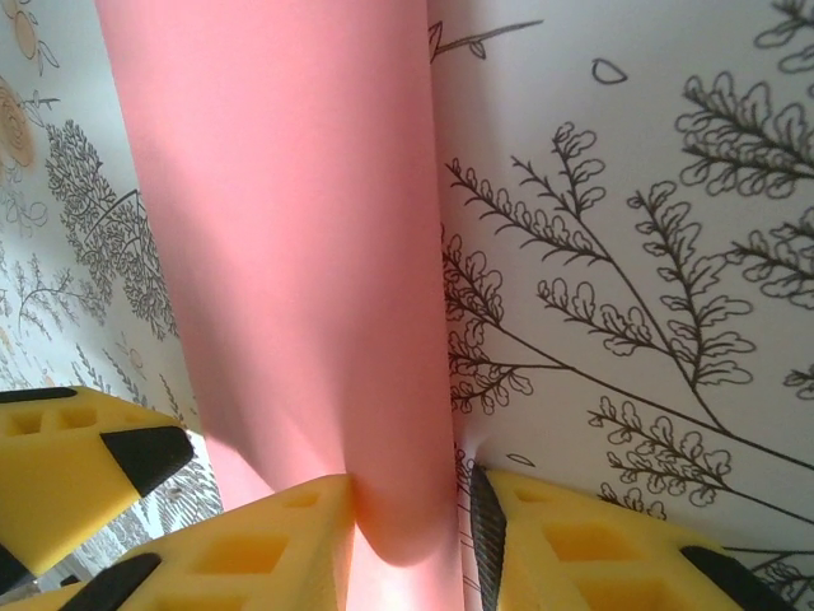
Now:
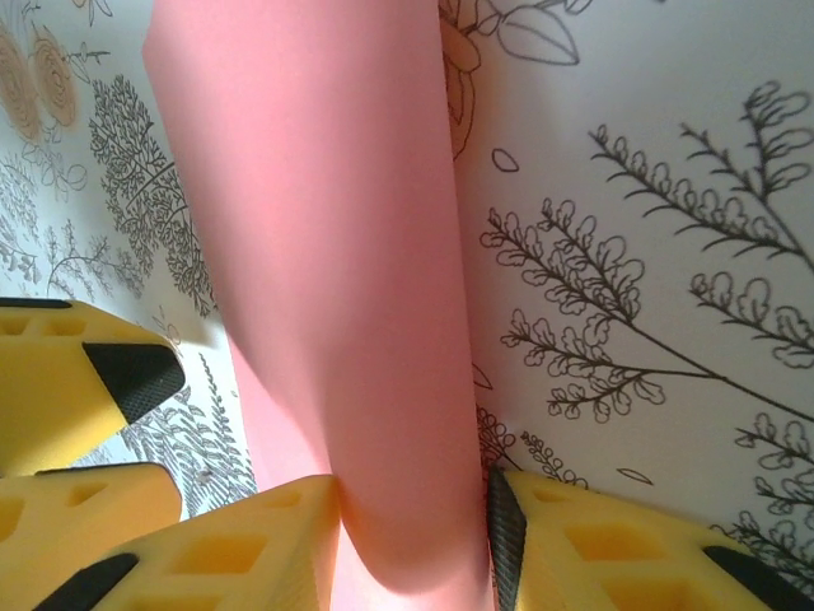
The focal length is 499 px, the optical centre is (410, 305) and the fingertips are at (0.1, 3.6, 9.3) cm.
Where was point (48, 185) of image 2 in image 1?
[13, 222]
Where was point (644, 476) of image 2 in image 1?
[527, 459]
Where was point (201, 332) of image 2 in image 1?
[160, 355]
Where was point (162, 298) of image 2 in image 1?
[122, 324]
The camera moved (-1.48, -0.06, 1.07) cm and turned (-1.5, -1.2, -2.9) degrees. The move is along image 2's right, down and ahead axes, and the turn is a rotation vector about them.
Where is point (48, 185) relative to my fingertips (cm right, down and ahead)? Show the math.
Match in image 1: (13, 222)
Lens distortion: too large to triangulate
Depth ~ 19.5 cm
Right of the camera ~ -14.4 cm
Down from the camera ~ -4.8 cm
Offset = (right, down, depth) - fingertips = (-14.4, -4.8, 19.5) - (0.1, 3.6, 9.3) = (-14.5, -8.4, 10.2) cm
Between the fingers? no
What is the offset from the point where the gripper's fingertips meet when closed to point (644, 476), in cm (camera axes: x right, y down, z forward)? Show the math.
Match in image 1: (527, 459)
Lens distortion: small
Corrected for the turn = (527, 459) rotated by (1.5, 1.2, 2.9) degrees = (530, 451)
Shift in x = 530 - 644 = -114 px
Pixels from centre = 530 - 410 = 120 px
Depth = (focal length * move right - pixels from centre * move ahead) / shift = (499 * (-1.48) - 120 * 1.07) / (-114) = (-738.52 - 128.4) / (-114) = -866.92 / (-114) = 7.6 cm
Right of the camera = (x - centre x) * depth / focal length = (644 - 410) * 7.6 / 499 = 3.6 cm
Down from the camera = (y - centre y) * depth / focal length = (476 - 305) * 7.6 / 499 = 2.6 cm
Offset = (right, down, depth) - fingertips = (3.6, 2.6, 7.6) - (0.1, 3.6, 9.3) = (3.5, -1.0, -1.7) cm
Between the fingers? maybe
